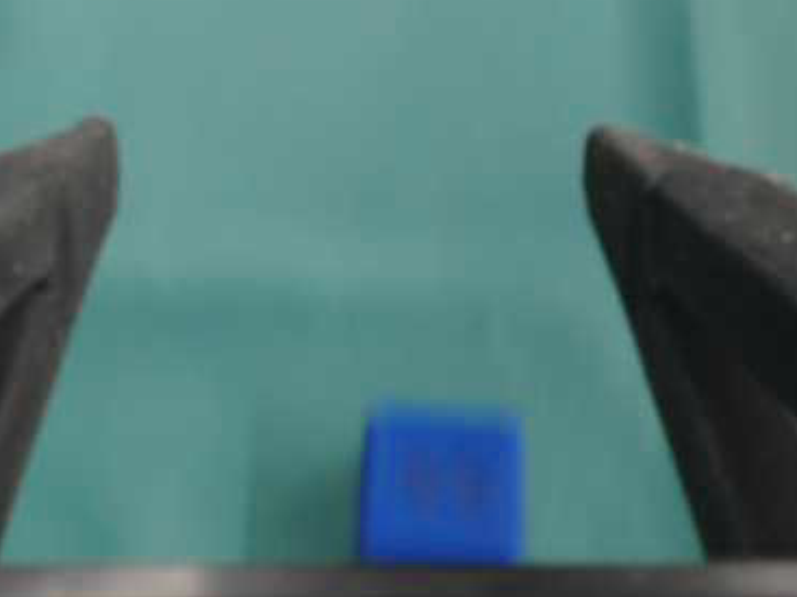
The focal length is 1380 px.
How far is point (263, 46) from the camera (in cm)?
45.7
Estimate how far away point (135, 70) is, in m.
0.450
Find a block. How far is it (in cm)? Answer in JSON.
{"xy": [441, 483], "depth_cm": 33.6}
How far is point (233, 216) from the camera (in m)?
0.422
